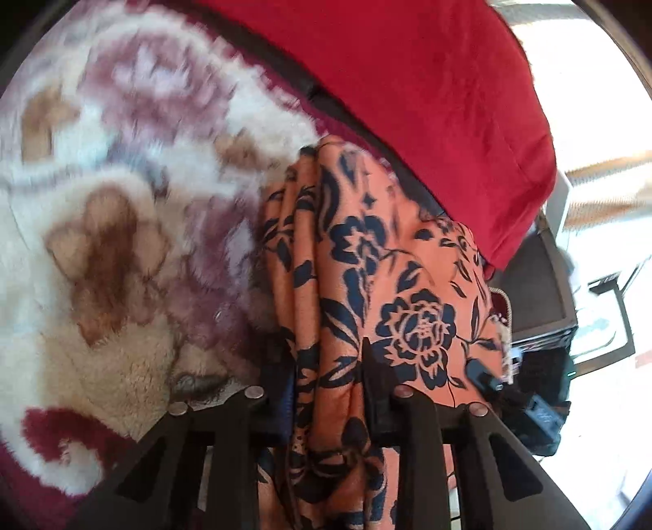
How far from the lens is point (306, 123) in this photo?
24.7cm

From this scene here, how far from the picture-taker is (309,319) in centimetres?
9.5

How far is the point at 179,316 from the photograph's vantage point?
104 millimetres

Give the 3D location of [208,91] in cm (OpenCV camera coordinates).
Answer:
(-9.7, -15.4, 14.6)

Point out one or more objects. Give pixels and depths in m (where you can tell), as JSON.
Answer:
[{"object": "orange garment", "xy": [366, 285]}, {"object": "red cushion", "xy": [428, 102], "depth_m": 0.344}, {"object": "flowered blanket", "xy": [122, 253], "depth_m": 0.089}]

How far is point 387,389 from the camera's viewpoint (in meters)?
0.080

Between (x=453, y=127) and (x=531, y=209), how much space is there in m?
0.407

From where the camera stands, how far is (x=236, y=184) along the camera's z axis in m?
0.150

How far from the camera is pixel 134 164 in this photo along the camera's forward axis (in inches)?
3.87

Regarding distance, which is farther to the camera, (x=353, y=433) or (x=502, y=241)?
(x=502, y=241)

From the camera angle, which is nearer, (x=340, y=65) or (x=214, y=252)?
(x=214, y=252)

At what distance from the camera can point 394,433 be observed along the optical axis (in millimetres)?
64

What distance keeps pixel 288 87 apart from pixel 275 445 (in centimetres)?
34.9

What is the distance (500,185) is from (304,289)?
2.196 ft

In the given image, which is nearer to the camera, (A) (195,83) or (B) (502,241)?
(A) (195,83)

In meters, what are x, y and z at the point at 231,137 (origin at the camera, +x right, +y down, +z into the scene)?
(-0.071, -0.106, 0.157)

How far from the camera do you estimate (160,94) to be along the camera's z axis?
0.358ft

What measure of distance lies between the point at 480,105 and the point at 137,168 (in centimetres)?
59.7
